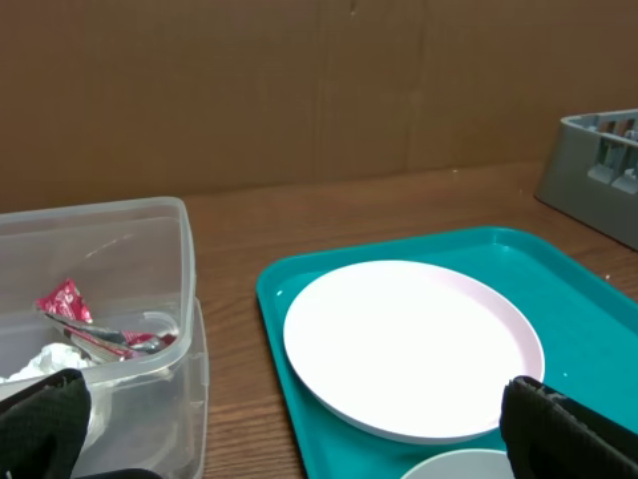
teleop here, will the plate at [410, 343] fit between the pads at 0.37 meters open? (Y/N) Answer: Y
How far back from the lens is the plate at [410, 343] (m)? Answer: roughly 0.337 meters
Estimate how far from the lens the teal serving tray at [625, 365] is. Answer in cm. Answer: roughly 31.8 centimeters
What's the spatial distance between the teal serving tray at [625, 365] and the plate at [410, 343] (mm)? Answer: roughly 158 millimeters
